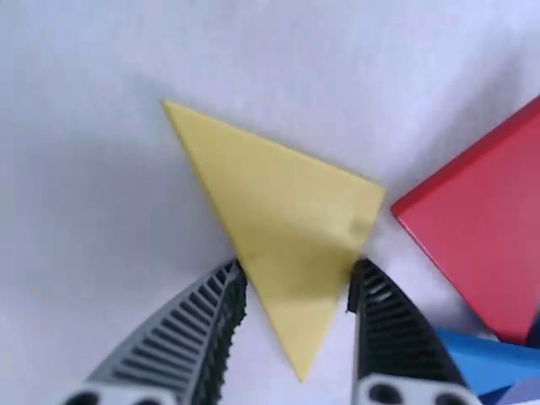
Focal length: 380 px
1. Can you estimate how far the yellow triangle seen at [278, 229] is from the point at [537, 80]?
8.9 centimeters or so.
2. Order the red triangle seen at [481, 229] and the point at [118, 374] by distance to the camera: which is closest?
The nearer one is the point at [118, 374].
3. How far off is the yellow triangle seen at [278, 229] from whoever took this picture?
Approximately 11.6 centimeters.
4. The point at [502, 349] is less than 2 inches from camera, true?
No
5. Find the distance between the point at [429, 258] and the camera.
Around 12.2 centimeters.
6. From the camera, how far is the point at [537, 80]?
Approximately 11.3 centimeters.
